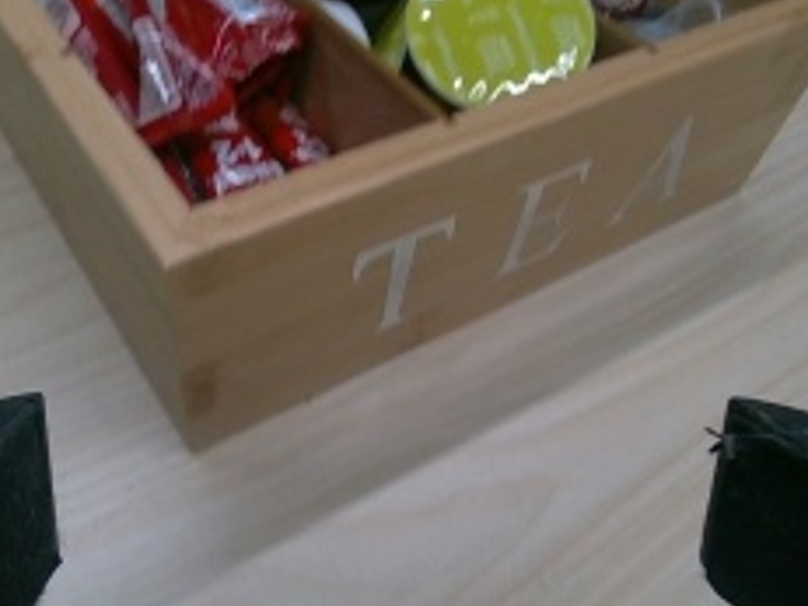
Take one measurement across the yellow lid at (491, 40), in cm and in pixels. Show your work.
Real span ~ 5.2 cm
Edge pixels: (407, 40), (596, 40)
Span in pixels = 596 - 407 = 189 px
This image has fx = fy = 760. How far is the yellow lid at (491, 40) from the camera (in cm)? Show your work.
Depth = focal length * real span / span in pixels = 760 * 5.2 / 189 = 20.9 cm
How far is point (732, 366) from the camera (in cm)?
23.8
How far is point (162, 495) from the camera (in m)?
0.205
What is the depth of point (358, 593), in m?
0.192
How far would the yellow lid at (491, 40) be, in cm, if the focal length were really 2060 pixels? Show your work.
Depth = focal length * real span / span in pixels = 2060 * 5.2 / 189 = 56.7 cm
